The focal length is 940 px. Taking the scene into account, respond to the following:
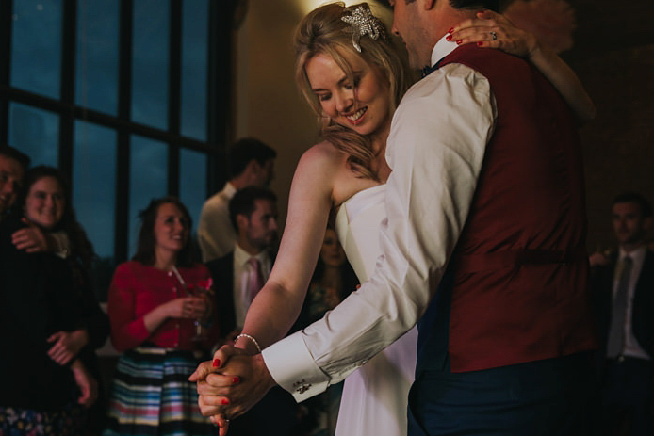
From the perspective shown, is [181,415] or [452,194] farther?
[181,415]

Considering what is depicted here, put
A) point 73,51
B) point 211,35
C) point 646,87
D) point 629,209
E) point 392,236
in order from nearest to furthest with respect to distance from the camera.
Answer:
point 392,236
point 629,209
point 73,51
point 211,35
point 646,87

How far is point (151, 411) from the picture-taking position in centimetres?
336

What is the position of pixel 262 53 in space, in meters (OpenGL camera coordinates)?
(-0.55, 1.40, -7.92)

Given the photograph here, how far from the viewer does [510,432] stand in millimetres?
1225

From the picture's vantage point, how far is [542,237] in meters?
1.26

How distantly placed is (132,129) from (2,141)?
1284 millimetres

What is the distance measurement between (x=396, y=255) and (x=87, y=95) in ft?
18.0

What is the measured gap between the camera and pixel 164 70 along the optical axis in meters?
7.20

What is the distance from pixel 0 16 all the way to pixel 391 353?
470 centimetres

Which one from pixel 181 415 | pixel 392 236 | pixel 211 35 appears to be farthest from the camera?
pixel 211 35

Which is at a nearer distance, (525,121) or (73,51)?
(525,121)

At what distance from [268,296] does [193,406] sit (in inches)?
77.8

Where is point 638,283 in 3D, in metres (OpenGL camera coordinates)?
(1.52, -0.32, -4.55)

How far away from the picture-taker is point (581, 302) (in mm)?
1292

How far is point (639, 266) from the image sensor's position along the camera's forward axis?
182 inches

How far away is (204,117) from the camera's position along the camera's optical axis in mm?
7601

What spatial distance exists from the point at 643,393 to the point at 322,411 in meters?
1.54

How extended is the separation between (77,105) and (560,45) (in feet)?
16.2

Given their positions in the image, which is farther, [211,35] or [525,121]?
[211,35]

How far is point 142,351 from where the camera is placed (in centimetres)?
343

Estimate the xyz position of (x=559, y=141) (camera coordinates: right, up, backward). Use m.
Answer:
(0.33, 0.11, -1.34)

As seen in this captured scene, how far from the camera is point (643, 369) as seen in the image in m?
4.41
